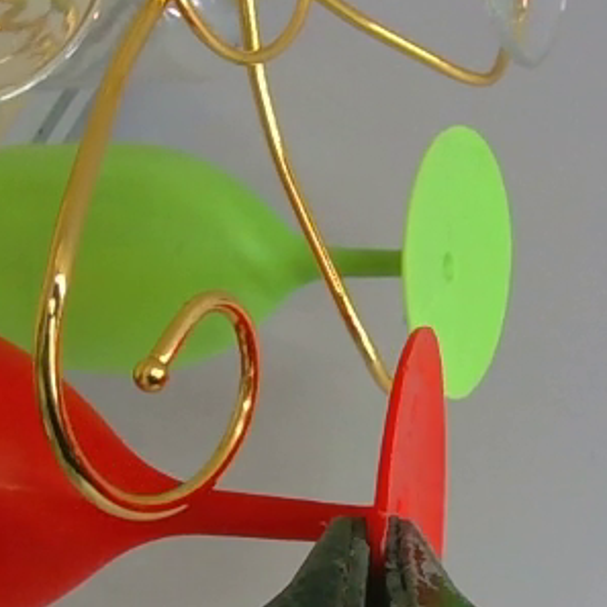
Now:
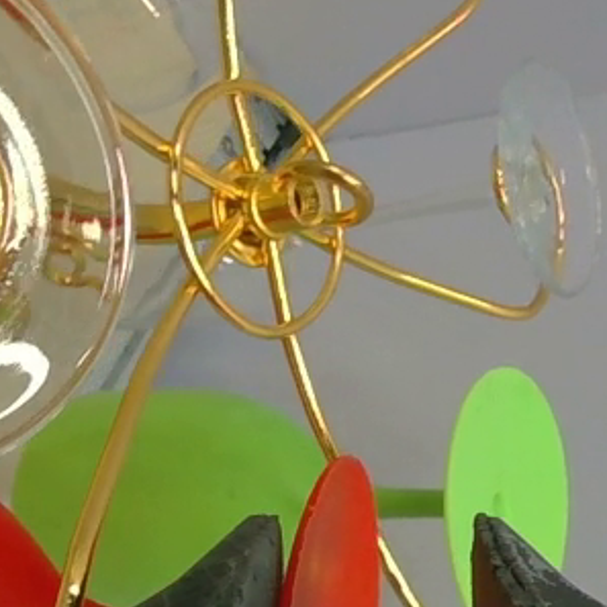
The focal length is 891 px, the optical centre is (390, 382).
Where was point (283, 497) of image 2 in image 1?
[236, 254]
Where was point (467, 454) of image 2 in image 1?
[423, 214]
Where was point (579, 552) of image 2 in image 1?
[509, 343]
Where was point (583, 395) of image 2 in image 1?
[521, 195]
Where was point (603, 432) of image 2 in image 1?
[539, 231]
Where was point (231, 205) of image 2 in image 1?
out of view
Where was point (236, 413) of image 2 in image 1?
[186, 170]
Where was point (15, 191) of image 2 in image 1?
out of view
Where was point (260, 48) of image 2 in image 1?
out of view
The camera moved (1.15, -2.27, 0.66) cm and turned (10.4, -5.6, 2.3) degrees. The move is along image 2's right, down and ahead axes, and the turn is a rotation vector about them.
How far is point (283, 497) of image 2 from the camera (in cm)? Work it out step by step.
Match in image 1: (236, 254)
Lens distortion: small
Without the rotation = (236, 254) rotated by (-10.4, 5.6, -2.3) degrees = (324, 422)
Parallax in y = 422 - 497 = -75 px
Pixels from centre = 422 - 382 = 40 px
Depth = (focal length * move down - pixels from centre * move ahead) / parallax = (891 * (-2.27) - 40 * 0.66) / (-75) = (-2022.57 - 26.4) / (-75) = -2048.97 / (-75) = 27.3 cm
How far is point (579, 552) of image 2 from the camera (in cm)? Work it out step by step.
Match in image 1: (509, 343)
Lens distortion: small
Without the rotation = (509, 343) rotated by (-10.4, 5.6, -2.3) degrees = (602, 500)
Parallax in y = 500 - 552 = -52 px
Pixels from centre = 500 - 382 = 118 px
Depth = (focal length * move down - pixels from centre * move ahead) / parallax = (891 * (-2.27) - 118 * 0.66) / (-52) = (-2022.57 - 77.88) / (-52) = -2100.45 / (-52) = 40.4 cm
